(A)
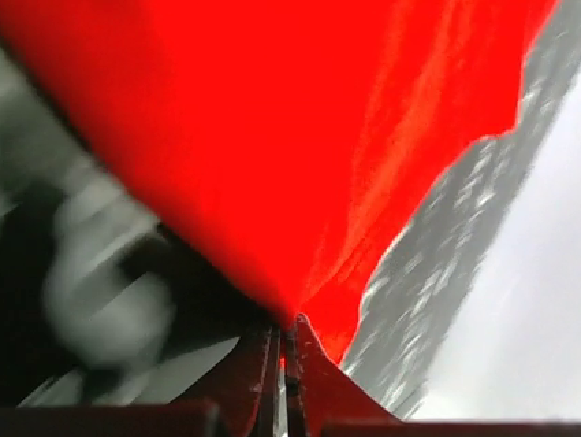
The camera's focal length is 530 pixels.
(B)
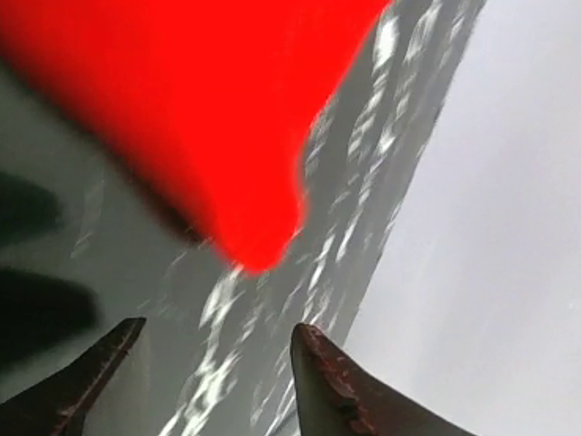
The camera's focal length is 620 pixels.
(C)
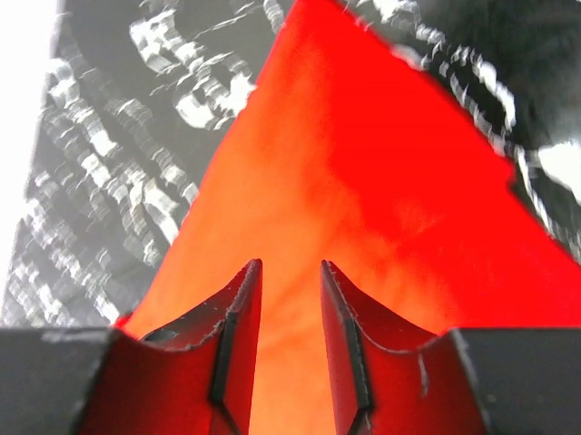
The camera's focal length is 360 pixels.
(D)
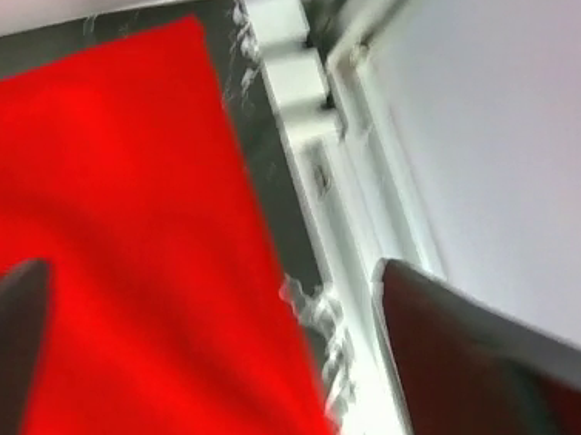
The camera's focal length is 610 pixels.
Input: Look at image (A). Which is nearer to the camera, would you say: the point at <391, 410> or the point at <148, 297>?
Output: the point at <391, 410>
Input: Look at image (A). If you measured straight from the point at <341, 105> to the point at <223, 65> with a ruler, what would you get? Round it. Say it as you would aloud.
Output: two inches
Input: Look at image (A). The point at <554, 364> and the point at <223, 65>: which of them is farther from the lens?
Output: the point at <554, 364>
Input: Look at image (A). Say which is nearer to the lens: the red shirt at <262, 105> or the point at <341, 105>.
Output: the red shirt at <262, 105>
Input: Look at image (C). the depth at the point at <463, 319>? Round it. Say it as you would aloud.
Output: seven inches
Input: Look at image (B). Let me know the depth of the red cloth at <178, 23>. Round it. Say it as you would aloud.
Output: four inches
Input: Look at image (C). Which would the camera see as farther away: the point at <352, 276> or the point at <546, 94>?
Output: the point at <352, 276>
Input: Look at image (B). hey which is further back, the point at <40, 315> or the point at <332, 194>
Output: the point at <332, 194>
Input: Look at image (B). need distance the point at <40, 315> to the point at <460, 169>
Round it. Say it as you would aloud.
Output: sixteen inches
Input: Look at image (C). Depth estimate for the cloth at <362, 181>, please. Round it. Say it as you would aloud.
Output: seven inches
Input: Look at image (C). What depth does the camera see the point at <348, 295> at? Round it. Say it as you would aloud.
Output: four inches
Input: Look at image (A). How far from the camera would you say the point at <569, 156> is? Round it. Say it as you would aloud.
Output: eighteen inches
